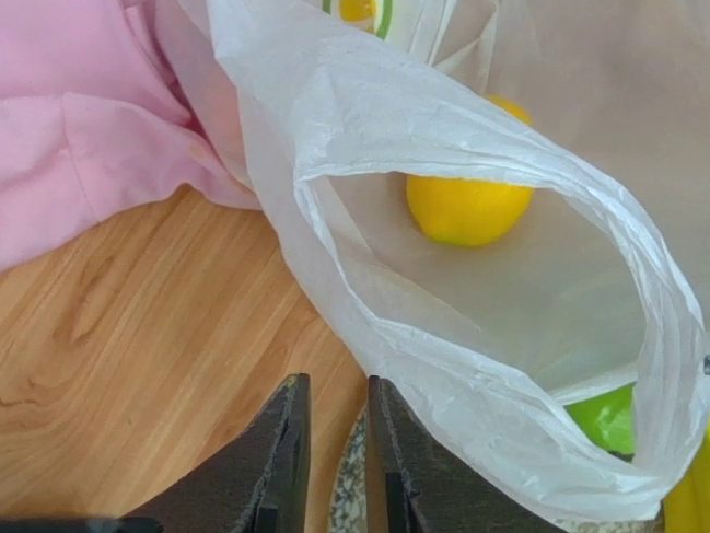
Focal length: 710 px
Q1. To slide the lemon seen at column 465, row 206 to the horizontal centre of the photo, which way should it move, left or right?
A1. left

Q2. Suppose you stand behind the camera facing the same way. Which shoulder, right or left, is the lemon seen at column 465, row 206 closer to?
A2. right

